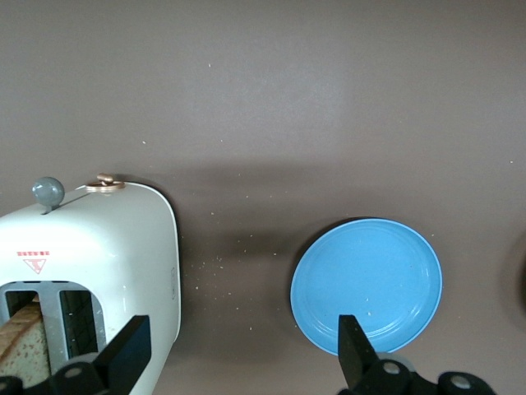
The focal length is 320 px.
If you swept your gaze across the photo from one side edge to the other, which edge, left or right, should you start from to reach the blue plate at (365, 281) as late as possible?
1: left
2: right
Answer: 1
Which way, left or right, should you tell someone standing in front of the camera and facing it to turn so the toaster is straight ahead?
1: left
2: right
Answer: 2
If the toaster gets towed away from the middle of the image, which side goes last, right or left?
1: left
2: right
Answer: 2
